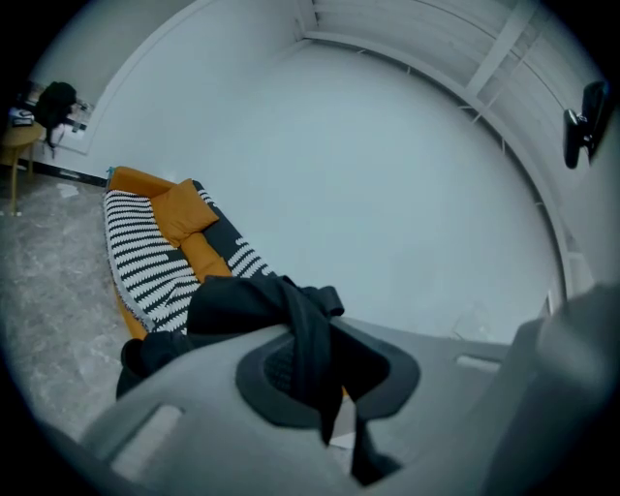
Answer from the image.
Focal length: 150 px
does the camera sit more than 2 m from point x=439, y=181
No.
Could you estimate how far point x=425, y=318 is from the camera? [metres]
Approx. 0.765 m.
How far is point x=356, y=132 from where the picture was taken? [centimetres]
Approx. 89.0 cm.
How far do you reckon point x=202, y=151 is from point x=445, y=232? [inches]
Approx. 84.2 in.
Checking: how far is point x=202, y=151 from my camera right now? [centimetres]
Approx. 107.3 cm.
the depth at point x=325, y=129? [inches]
Approx. 36.4 in.
